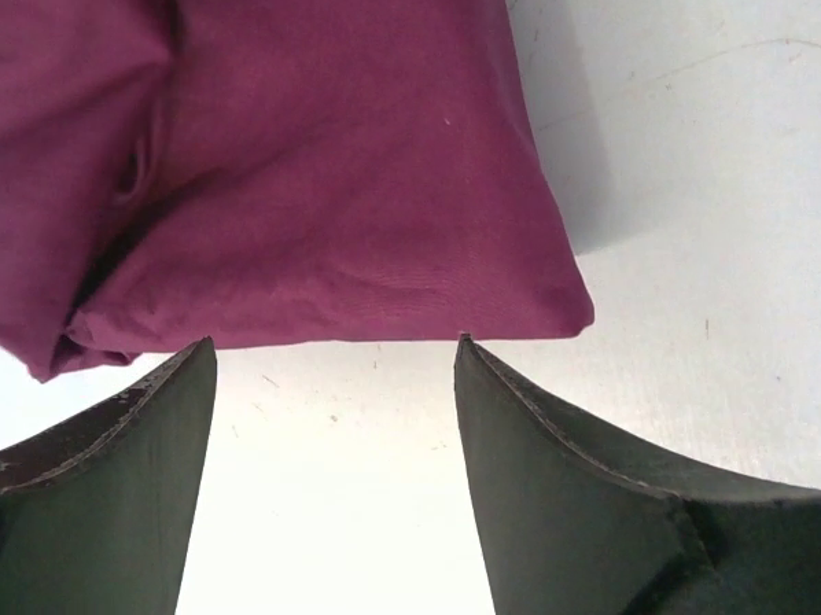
**Question:** Which way is the cloth at (203, 148) from the gripper, left or right?
**Answer:** left

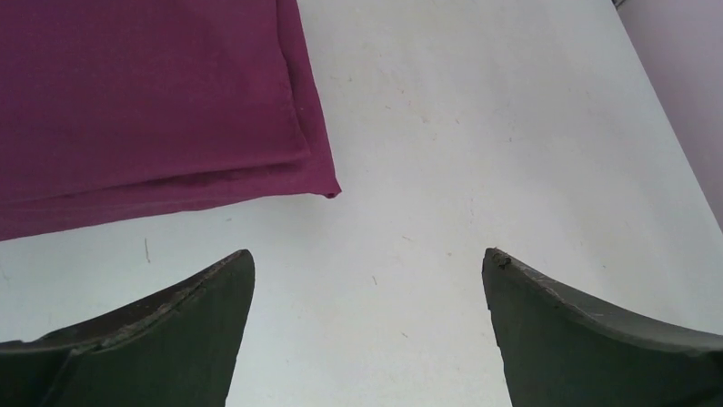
**Question:** Which way is the cloth at (154, 118) from the gripper, left or right?
**Answer:** left

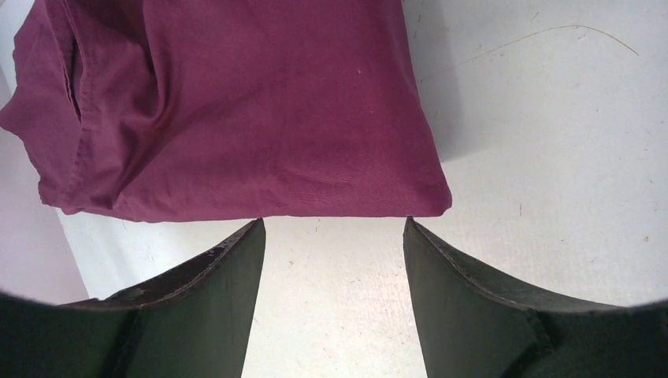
**Question:** Which way is the cloth at (198, 109) from the gripper, left or right?
**Answer:** left

